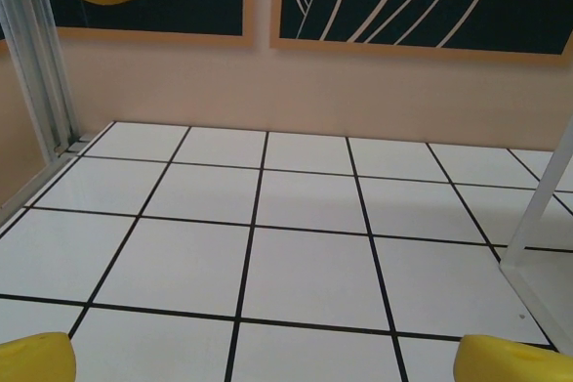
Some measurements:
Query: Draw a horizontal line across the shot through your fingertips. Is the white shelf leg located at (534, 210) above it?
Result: Yes.
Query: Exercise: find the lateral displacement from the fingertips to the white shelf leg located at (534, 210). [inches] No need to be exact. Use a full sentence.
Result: The lateral move that lines the hand up with the white shelf leg located at (534, 210) is 7 inches right.
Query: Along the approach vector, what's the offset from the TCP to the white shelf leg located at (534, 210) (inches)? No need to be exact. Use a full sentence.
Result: The remaining forward travel before the fingers are even with the white shelf leg located at (534, 210) is 7 inches.
